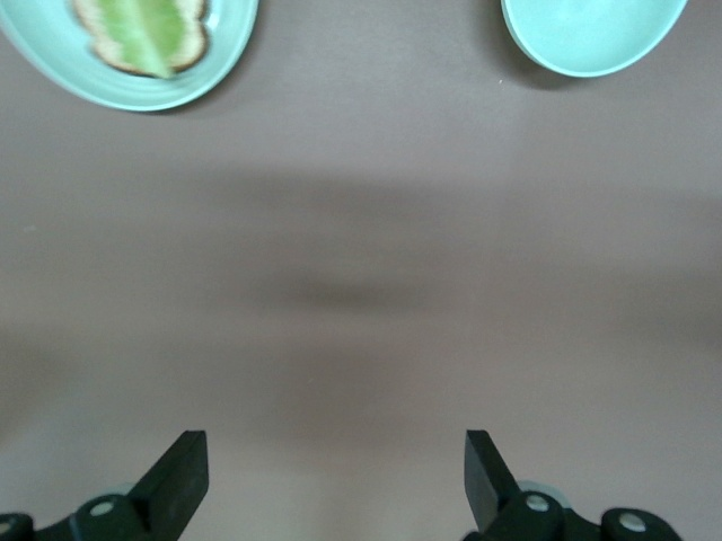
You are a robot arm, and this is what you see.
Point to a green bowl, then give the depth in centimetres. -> [592, 34], 34.5 cm
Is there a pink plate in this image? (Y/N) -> N
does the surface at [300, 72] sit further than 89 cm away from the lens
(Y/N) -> N
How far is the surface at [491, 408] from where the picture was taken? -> 48.1 cm
